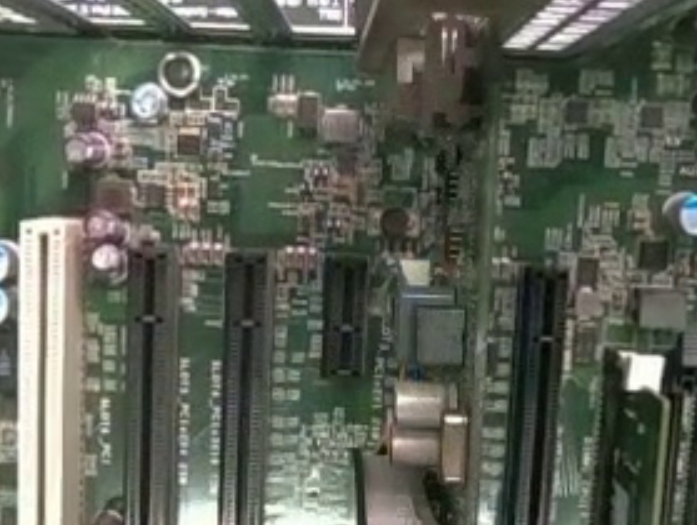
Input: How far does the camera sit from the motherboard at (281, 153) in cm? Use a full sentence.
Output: Along the camera's viewing axis, the motherboard at (281, 153) is 20.8cm out.
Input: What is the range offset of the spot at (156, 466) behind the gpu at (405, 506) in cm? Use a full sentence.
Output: From the camera, the spot at (156, 466) is more distant than the gpu at (405, 506) by 7.0cm.
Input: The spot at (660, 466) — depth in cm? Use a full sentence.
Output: The distance from the camera to the spot at (660, 466) is 18.1cm.
